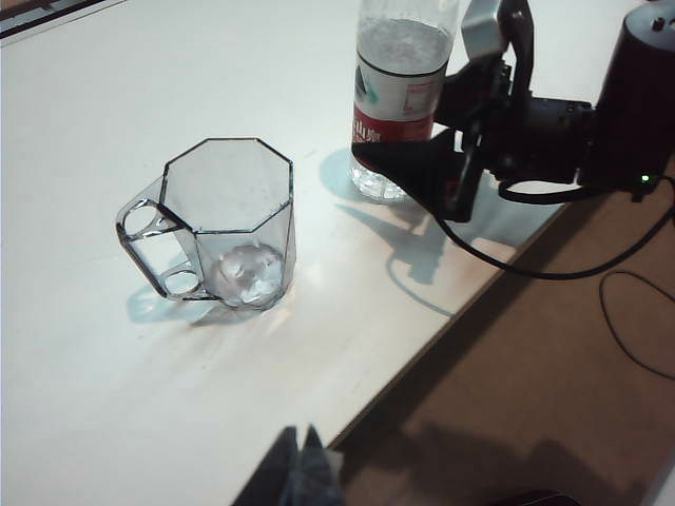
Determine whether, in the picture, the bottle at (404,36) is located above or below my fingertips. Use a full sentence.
The bottle at (404,36) appears above the fingertips in the picture.

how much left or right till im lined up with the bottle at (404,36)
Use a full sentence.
The left-right offset of the bottle at (404,36) with respect to the end effector is 4.3 centimeters to the right.

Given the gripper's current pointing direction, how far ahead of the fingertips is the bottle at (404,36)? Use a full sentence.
In the pointing direction, the distance still to close between the jaws and the bottle at (404,36) is 27.0 centimeters.

